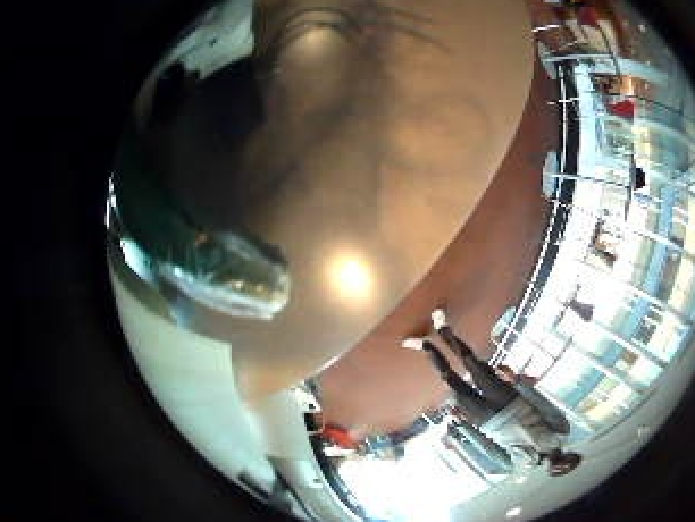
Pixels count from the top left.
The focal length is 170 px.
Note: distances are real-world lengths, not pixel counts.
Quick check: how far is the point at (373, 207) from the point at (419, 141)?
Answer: 1.3 in.
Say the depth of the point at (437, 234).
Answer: 2.9 in.
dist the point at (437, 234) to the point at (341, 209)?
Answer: 1.9 in.
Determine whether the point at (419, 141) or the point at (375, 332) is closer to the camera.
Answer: The point at (419, 141).
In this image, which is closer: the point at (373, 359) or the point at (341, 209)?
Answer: The point at (341, 209).
